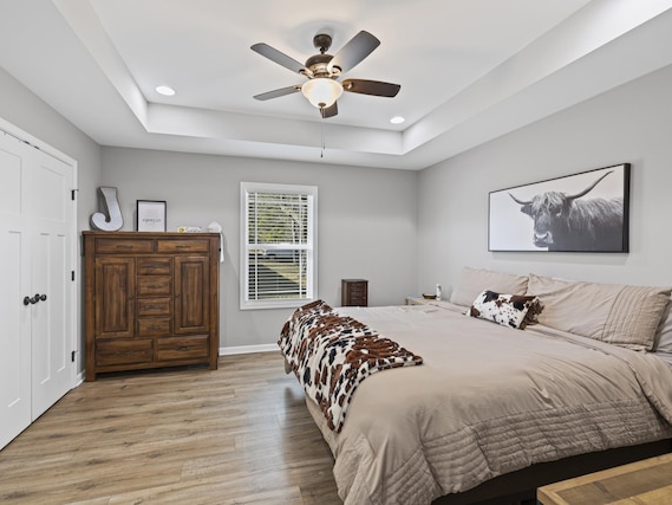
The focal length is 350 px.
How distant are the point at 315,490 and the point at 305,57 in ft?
9.65

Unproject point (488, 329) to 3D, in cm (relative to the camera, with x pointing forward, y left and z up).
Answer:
(272, -116, -59)

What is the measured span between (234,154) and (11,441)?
336 centimetres

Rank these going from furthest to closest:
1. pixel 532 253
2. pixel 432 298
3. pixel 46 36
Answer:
pixel 432 298 > pixel 532 253 > pixel 46 36

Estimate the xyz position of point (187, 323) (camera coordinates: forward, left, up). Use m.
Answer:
(3.69, 1.62, -0.77)

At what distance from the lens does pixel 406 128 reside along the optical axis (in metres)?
4.24

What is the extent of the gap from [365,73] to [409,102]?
28.5 inches

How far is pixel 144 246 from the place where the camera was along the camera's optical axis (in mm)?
3521

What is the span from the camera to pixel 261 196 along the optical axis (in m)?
4.56

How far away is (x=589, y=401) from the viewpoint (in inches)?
72.1

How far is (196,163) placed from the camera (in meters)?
4.26

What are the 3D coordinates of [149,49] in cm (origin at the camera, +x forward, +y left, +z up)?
(252, 139, 151)

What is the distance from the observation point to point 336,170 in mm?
4849

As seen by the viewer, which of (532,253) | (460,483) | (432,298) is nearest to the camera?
(460,483)

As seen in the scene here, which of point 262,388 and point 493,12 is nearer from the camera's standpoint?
point 493,12

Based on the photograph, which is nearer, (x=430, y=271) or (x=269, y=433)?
(x=269, y=433)

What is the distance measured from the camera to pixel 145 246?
3.53m

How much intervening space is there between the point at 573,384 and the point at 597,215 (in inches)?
63.1

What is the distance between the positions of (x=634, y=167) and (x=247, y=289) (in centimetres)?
394

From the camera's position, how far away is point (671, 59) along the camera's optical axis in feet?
7.59

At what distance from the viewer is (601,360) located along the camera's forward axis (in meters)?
2.03

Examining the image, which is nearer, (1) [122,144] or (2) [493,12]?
(2) [493,12]

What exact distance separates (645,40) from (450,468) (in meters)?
2.57
